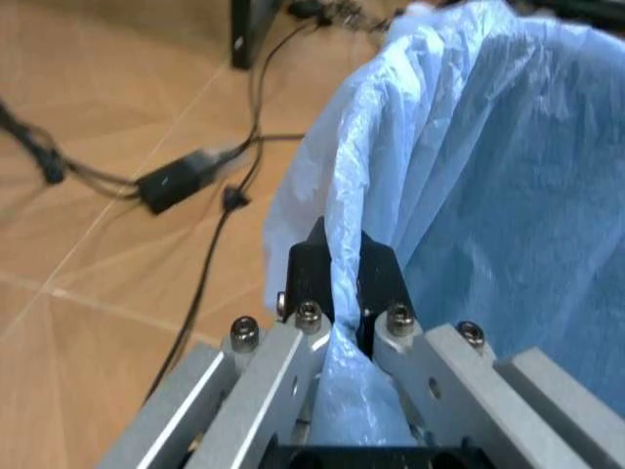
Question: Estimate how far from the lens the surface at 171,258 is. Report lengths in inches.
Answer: about 19.9 in

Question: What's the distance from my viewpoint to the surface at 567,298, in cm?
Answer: about 17.6 cm

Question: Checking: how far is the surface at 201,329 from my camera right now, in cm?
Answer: about 44.2 cm

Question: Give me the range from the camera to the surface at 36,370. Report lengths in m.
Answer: about 0.380 m

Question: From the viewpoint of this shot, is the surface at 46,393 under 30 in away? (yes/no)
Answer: yes

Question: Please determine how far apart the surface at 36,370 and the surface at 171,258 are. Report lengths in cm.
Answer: about 19.1 cm

